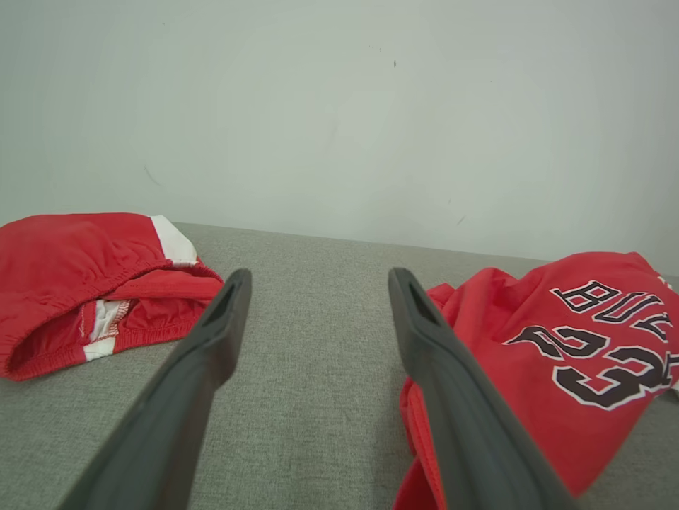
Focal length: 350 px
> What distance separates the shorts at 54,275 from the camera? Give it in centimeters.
About 23.5 centimeters
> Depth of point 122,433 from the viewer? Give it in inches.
About 2.2 inches
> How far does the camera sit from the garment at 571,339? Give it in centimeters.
About 27.0 centimeters
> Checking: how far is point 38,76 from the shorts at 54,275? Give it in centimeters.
About 45.1 centimeters
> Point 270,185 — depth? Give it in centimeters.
About 57.8 centimeters
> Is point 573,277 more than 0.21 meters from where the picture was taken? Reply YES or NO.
YES
